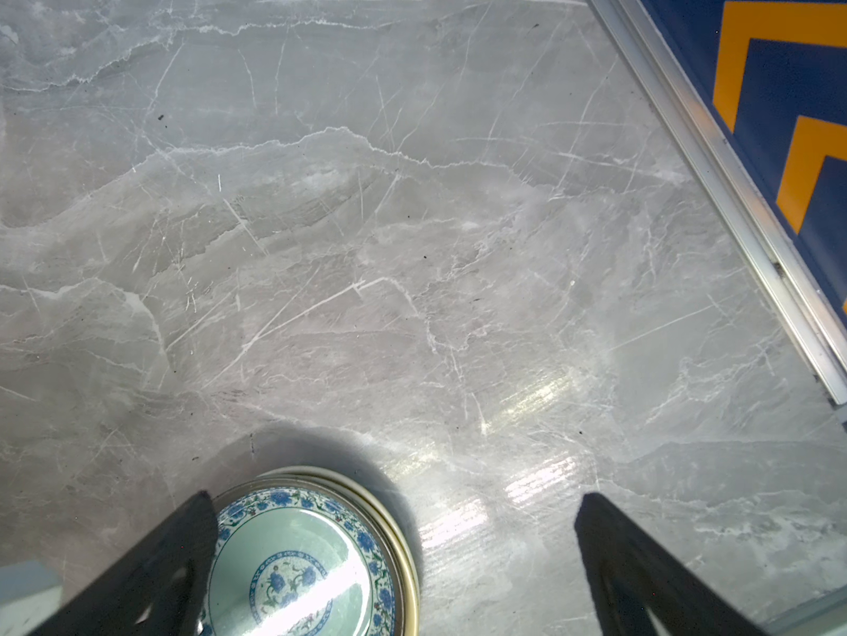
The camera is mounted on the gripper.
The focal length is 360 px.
[request] State the up/down offset of the blue patterned plate at pixel <302, 577> from the gripper's pointing line in the tool frame.
[reply] down: 0.168 meters
[request] Distance the end effector must still advance to come level with the blue patterned plate at pixel <302, 577>?
[reply] 0.075 meters
[request] Is the blue patterned plate at pixel <302, 577> left or right of the gripper, and by how much?
[reply] left: 0.064 meters
